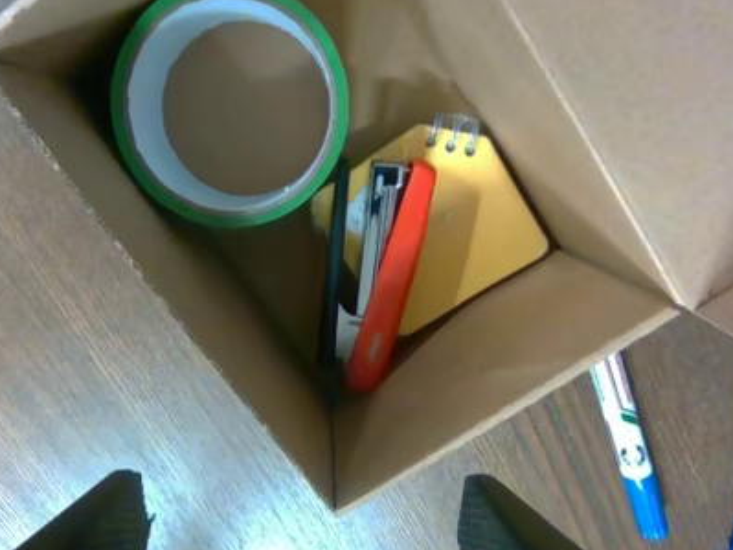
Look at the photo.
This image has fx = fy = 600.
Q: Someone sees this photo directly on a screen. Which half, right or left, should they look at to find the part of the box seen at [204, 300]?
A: Left.
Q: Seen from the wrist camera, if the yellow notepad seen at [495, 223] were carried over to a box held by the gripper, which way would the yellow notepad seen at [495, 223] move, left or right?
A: Left.
